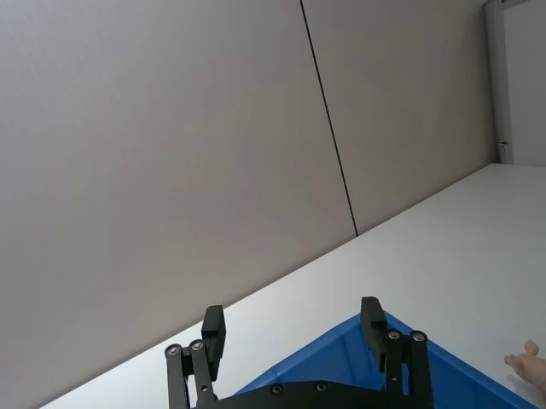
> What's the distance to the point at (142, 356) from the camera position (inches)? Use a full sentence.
The point at (142, 356) has a depth from the camera of 19.2 in.
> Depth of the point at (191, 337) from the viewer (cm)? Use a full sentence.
The point at (191, 337) appears at a camera distance of 49.7 cm.
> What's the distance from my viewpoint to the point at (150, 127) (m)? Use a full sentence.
In this image, the depth of the point at (150, 127) is roughly 0.461 m.
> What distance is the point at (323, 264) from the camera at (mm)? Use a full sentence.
In this image, the depth of the point at (323, 264) is roughly 597 mm.
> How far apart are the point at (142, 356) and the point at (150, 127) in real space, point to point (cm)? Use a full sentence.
Going straight from the point at (142, 356) to the point at (150, 127) covers 33.0 cm.
